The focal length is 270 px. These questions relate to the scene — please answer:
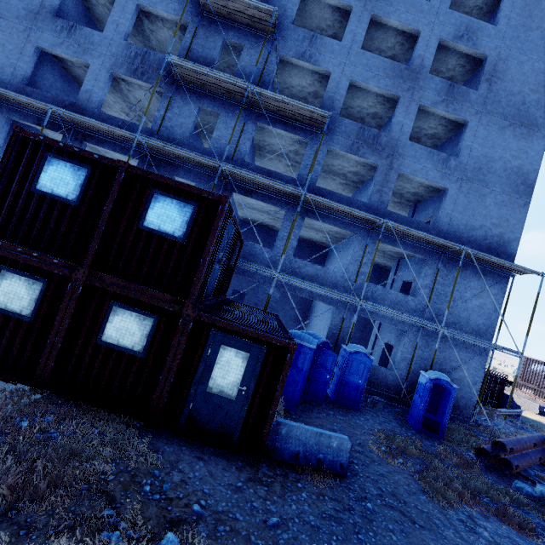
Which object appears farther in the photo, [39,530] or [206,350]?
[206,350]

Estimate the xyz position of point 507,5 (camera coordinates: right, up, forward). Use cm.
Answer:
(1332, 1510, 1541)

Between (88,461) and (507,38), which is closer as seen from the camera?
(88,461)

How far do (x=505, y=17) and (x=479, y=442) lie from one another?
2230 centimetres

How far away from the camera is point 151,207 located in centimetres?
602

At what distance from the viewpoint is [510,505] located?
750 centimetres

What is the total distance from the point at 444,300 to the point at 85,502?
15.9 m

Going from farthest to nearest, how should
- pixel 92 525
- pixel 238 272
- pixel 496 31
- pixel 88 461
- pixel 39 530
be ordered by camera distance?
pixel 496 31 > pixel 238 272 > pixel 88 461 > pixel 92 525 > pixel 39 530

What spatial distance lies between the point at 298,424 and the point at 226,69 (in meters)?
20.5

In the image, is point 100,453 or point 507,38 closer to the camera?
point 100,453

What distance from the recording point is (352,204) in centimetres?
1445

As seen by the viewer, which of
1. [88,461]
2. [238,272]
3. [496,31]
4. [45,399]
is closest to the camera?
[88,461]

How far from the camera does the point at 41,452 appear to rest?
4285 millimetres

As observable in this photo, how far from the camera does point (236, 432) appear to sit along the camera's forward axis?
5.86m

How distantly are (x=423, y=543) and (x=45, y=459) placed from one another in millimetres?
6692

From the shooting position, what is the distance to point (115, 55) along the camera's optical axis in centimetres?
1424

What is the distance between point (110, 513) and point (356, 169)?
1780 cm

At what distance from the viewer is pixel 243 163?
14.3 metres

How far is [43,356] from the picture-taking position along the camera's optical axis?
5.70 metres

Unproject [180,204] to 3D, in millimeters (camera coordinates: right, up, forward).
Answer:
(-2033, 1503, 6051)

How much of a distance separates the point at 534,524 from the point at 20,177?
48.8ft

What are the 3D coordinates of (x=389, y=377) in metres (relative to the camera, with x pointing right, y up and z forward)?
(6.06, -5.44, 14.09)

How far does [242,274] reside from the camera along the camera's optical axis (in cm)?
1400
